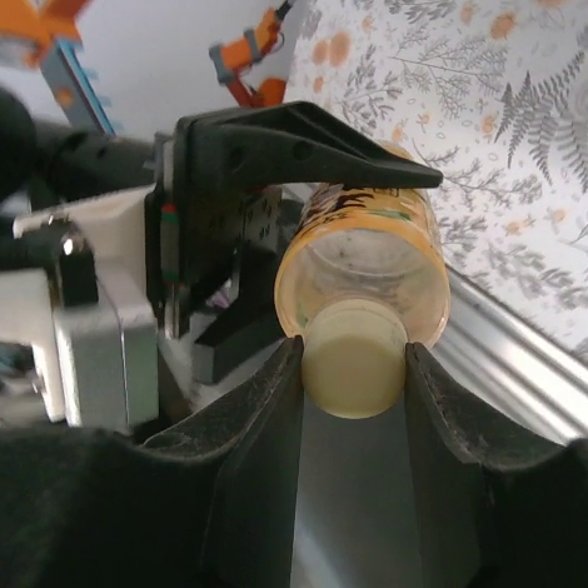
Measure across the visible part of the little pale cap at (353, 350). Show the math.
Real size ≈ 3.4 cm
Opposite edges: (350, 418), (357, 299)
Size in the image = √((357 - 350)² + (418 - 299)²) = 119 px
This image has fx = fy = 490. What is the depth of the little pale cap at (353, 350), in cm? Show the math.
Depth = focal length · real size / size in the image = 490 · 3.4 / 119 = 14.0 cm
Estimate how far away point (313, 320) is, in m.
0.146
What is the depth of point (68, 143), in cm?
20.7
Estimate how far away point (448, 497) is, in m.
0.077
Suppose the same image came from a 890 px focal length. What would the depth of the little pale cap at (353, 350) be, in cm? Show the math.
Depth = focal length · real size / size in the image = 890 · 3.4 / 119 = 25.4 cm
